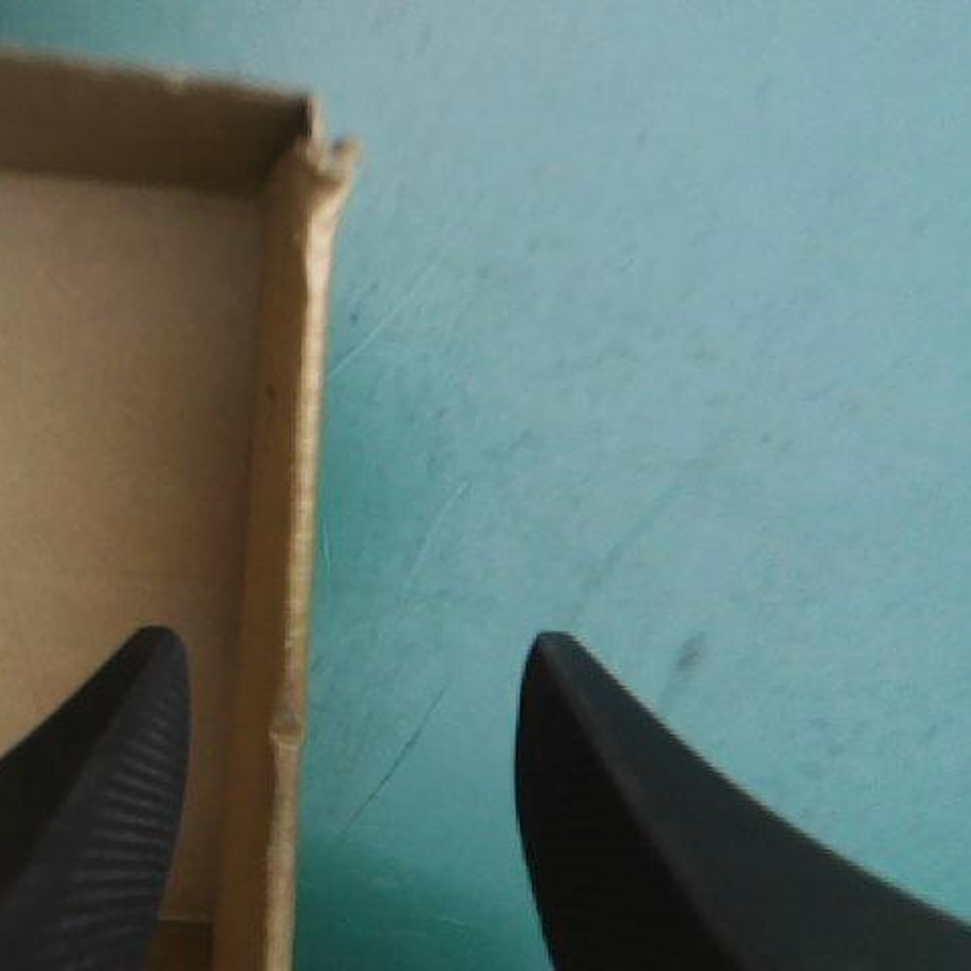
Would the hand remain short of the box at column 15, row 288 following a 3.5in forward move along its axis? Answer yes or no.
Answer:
Yes
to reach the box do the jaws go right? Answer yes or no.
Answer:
No
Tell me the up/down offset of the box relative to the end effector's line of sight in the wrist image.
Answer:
1.1in up
